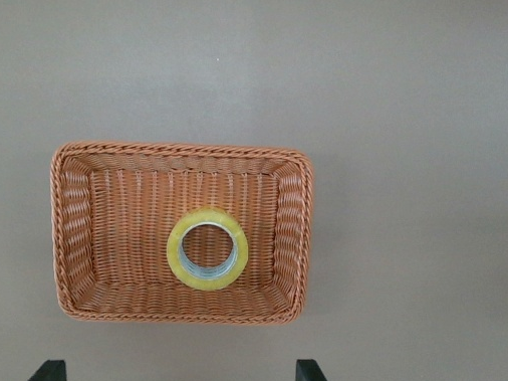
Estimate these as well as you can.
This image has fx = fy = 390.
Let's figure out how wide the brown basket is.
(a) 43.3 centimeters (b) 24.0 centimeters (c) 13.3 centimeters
b
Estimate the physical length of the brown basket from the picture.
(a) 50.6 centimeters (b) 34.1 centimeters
b
